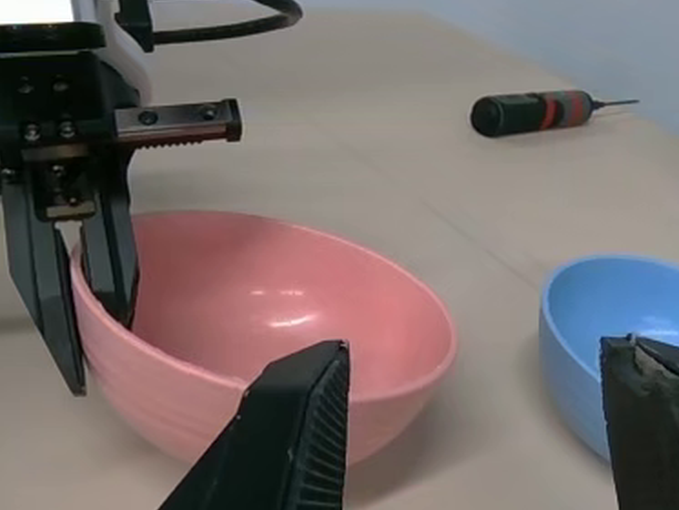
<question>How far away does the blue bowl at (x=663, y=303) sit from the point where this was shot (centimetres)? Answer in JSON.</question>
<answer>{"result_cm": 34}</answer>
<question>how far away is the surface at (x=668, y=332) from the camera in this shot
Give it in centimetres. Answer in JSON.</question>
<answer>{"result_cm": 34}</answer>
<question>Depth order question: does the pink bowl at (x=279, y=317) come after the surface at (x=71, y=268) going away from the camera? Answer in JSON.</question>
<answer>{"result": true}</answer>
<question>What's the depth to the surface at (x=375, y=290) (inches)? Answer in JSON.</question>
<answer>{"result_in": 13}</answer>
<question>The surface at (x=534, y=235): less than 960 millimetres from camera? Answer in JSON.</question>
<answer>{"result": true}</answer>
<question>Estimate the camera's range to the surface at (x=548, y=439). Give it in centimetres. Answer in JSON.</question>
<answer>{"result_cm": 30}</answer>
